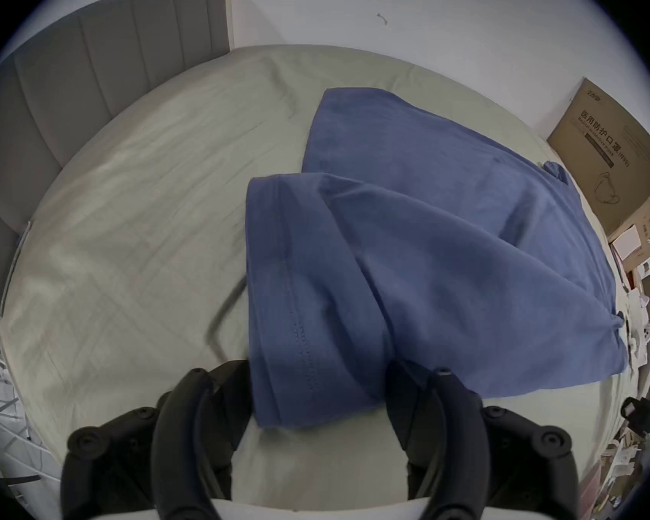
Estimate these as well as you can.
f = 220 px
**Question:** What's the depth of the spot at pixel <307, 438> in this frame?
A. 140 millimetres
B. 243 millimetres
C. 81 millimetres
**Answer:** C

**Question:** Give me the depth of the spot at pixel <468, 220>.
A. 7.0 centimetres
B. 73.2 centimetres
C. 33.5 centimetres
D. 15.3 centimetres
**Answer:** D

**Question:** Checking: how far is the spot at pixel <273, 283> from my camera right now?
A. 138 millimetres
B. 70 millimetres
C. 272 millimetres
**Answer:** A

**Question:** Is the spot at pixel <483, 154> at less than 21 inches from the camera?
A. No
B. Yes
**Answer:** B

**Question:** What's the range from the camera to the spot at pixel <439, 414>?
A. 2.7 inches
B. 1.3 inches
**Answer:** A

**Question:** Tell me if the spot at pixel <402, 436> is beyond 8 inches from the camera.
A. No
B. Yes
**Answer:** A

